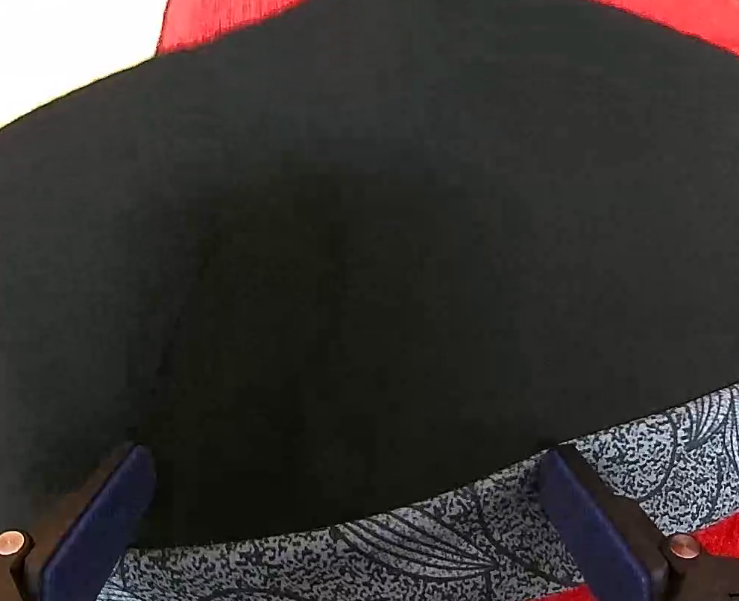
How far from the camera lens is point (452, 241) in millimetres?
119

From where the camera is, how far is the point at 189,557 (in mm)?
98

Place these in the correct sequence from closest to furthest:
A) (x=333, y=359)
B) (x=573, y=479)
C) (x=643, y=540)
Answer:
(x=643, y=540), (x=573, y=479), (x=333, y=359)

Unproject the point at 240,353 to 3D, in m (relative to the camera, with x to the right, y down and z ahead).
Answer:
(-0.032, 0.013, 0.111)

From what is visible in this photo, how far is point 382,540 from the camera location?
0.101 m

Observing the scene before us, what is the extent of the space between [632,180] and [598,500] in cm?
9.8

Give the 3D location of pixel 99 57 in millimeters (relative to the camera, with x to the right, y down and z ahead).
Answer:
(-138, -129, 186)

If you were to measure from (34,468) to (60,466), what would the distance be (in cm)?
1.0

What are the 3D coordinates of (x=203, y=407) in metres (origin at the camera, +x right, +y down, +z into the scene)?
(-0.042, 0.027, 0.108)

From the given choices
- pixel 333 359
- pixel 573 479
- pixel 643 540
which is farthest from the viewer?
pixel 333 359

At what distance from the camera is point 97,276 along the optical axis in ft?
0.375

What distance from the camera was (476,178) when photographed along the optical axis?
12.3 cm

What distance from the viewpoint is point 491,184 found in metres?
0.123

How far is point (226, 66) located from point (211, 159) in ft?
0.116

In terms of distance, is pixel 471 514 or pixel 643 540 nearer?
pixel 643 540

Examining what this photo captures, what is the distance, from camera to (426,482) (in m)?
0.105

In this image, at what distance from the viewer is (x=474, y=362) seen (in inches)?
4.40

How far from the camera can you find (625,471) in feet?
0.347

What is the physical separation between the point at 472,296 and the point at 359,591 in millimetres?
81

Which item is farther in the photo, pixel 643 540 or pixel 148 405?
pixel 148 405

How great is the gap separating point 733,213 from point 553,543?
12.7cm

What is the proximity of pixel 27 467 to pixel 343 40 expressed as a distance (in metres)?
0.163

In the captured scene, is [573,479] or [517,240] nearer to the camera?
[573,479]
